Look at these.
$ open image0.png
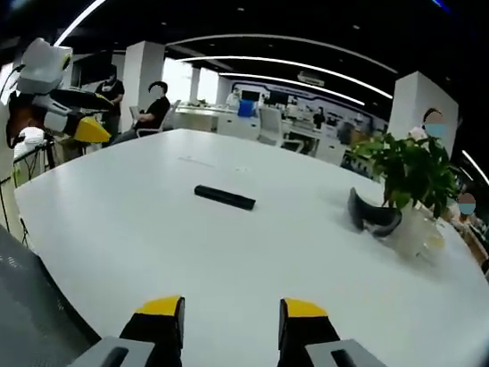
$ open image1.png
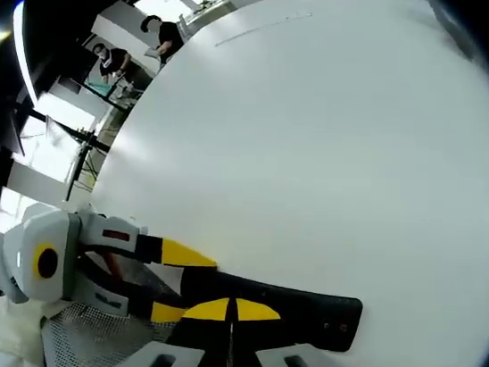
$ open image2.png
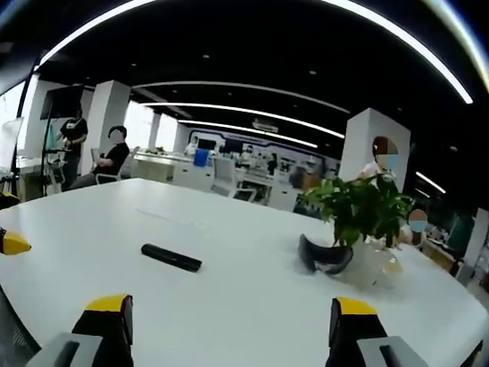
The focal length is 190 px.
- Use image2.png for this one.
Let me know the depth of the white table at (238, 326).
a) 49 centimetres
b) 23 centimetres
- b
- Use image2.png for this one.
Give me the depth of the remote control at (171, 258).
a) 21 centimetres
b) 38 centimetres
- b
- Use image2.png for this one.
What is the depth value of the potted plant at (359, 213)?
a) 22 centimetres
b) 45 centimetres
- b
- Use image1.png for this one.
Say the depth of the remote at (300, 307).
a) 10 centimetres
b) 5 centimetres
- a
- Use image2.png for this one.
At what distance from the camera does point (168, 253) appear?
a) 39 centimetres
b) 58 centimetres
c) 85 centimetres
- a
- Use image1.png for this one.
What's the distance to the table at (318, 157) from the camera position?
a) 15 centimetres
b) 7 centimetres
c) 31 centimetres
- a
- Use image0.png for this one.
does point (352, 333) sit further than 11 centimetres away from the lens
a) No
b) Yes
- b
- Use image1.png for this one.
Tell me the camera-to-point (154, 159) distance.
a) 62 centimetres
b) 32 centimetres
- b
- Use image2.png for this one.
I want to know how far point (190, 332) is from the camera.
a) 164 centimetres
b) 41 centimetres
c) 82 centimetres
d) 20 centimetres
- d
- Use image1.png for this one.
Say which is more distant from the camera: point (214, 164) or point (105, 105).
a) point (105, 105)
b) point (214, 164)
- a
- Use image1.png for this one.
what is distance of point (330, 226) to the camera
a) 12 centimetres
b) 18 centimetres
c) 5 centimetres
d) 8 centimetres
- a
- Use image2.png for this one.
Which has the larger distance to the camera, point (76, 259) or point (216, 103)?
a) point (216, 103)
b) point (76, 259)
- a
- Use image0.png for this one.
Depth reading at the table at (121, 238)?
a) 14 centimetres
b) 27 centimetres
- b
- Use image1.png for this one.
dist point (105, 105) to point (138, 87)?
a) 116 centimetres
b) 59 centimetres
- a
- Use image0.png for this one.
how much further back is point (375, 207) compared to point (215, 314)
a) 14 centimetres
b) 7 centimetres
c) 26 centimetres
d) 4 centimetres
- c
